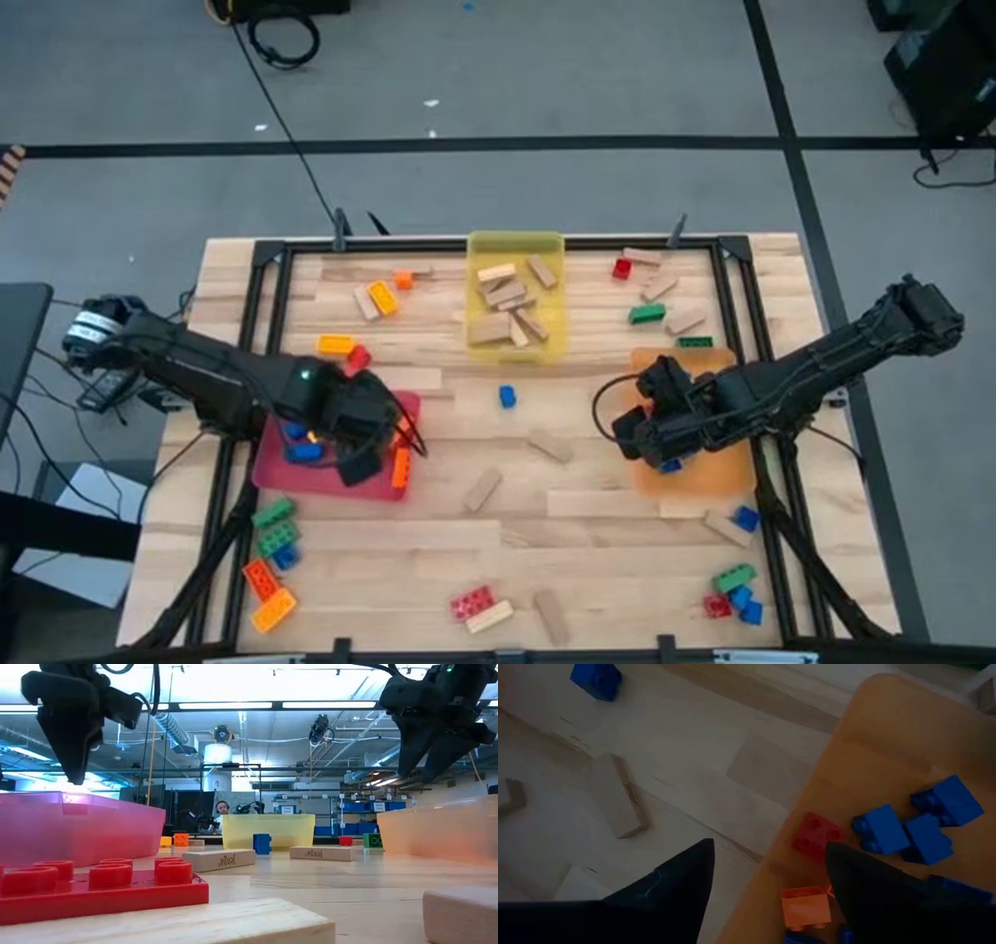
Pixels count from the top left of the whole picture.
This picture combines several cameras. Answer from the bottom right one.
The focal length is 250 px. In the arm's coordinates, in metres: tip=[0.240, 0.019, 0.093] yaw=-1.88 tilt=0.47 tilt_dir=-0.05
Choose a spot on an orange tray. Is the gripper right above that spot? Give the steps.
Orange tray: pixel (903, 734)
Where the gripper would land: (778, 837)
Gap right in the image: about 0.103 m
Gap up in the image: about 0.084 m
Image right, in the arm's axes = (cos(yaw), sin(yaw)) = (cos(-1.88), sin(-1.88)) = (-0.304, -0.953)
Image up, in the arm's axes = (-sin(yaw), cos(yaw)) = (0.953, -0.304)
Move = gap right * image right + gap up * image up = 0.103 * (-0.304, -0.953) + 0.084 * (0.953, -0.304) = (0.049, -0.124) m
Goal = tip + move = (0.240, 0.019) + (0.049, -0.124) = (0.289, -0.105) m
Distance to move = sqrt(0.049^2 + (-0.124)^2) = 0.133 m
Lined up (within 0.02 m)? 0.133 >= 0.02, so no
